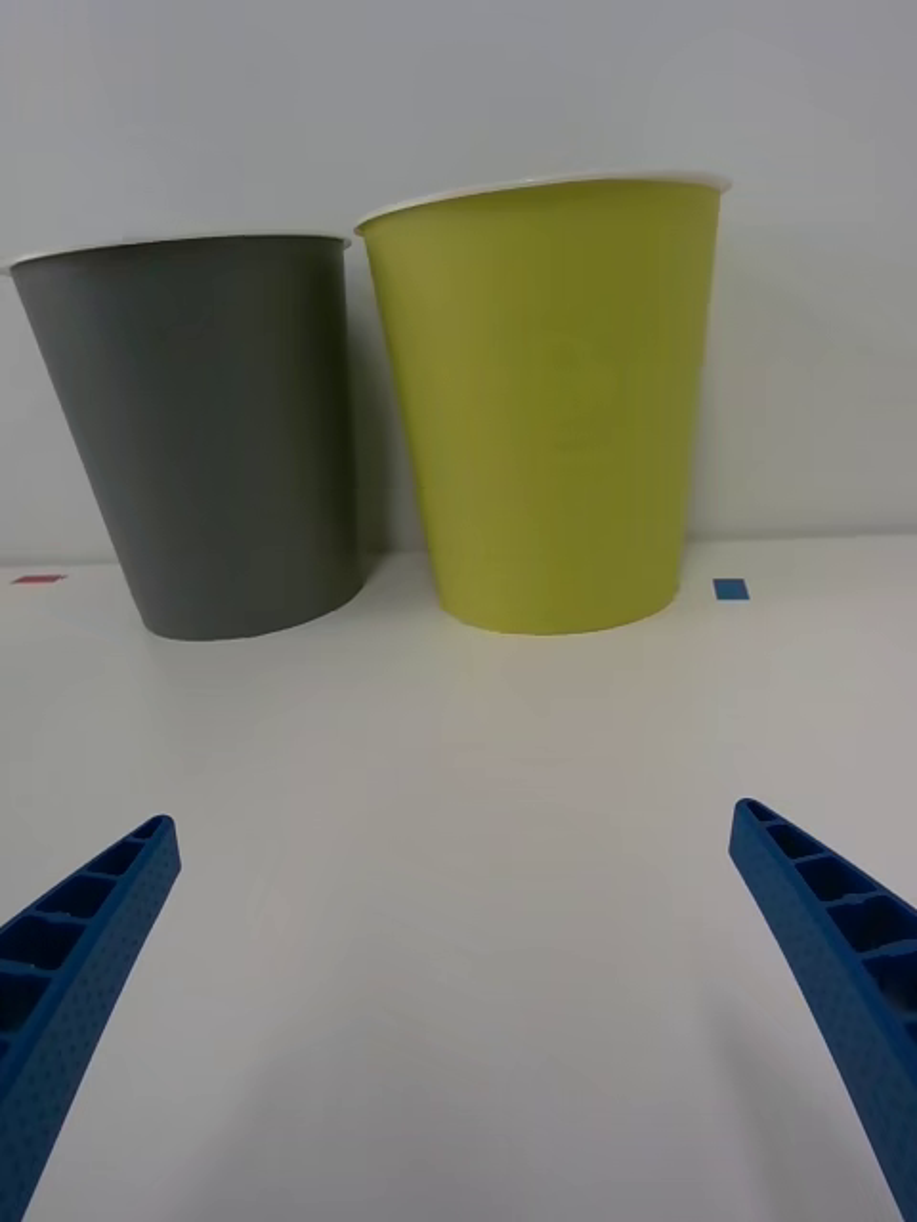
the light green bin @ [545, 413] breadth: 165 mm
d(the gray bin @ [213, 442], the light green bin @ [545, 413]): 189 mm
